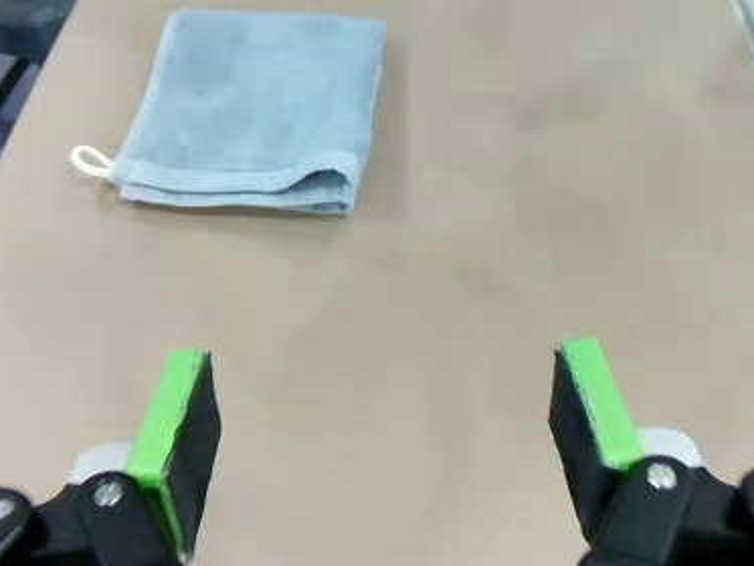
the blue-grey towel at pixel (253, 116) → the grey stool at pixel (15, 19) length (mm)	1005
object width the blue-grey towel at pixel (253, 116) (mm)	173
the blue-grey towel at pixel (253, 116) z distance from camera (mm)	520
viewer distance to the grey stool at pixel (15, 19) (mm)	1272
